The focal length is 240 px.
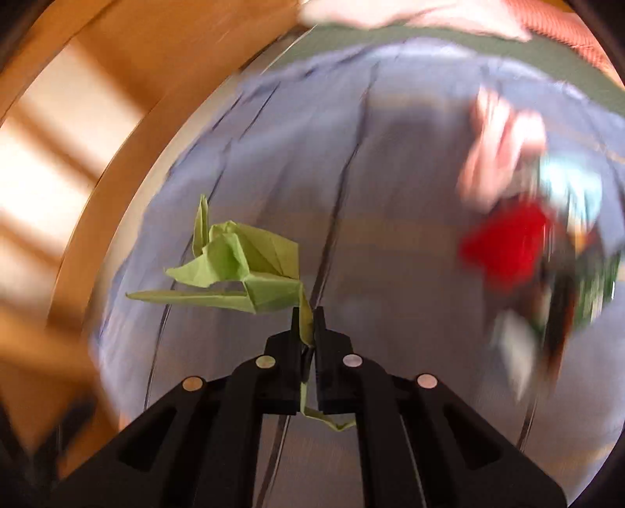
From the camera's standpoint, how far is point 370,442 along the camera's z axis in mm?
44

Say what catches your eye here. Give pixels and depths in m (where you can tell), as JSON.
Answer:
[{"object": "light blue scrap", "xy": [570, 184]}, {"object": "crumpled green paper", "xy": [250, 274], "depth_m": 0.104}, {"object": "blue blanket", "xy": [391, 274], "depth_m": 0.132}]

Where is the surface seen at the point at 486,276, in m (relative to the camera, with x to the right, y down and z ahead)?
(0.100, 0.013, 0.109)

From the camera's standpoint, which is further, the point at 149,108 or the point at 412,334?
the point at 149,108

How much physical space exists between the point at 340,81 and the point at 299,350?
0.288 metres

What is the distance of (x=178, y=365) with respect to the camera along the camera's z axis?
158 millimetres

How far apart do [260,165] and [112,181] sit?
24.0 centimetres

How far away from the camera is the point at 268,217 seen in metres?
0.181

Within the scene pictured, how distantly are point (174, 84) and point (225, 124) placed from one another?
0.493 ft

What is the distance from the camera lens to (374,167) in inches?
6.47

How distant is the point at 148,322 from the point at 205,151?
0.220 meters

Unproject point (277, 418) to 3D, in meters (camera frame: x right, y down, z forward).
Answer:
(-0.019, 0.099, 0.120)

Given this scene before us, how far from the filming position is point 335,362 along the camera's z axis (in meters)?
0.078

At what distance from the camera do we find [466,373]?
9.5 centimetres

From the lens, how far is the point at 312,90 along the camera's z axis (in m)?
0.244

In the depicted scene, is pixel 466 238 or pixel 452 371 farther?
pixel 466 238

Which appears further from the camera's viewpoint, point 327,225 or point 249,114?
point 249,114

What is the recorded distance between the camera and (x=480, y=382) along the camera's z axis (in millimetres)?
89
